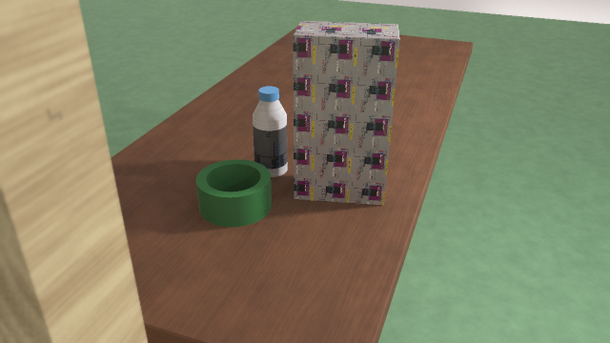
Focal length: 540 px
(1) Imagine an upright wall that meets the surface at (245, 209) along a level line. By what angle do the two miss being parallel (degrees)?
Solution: 0 degrees
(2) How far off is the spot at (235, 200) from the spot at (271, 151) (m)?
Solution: 0.138 m
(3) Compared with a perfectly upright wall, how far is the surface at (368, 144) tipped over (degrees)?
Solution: 0 degrees
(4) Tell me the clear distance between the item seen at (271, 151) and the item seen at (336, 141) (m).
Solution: 0.024 m
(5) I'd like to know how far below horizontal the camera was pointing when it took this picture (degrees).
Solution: 30 degrees
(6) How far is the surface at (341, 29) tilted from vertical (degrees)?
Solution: 90 degrees
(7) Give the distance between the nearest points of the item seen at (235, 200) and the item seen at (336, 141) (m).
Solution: 0.034 m
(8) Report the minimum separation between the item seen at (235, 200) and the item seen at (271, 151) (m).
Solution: 0.038 m
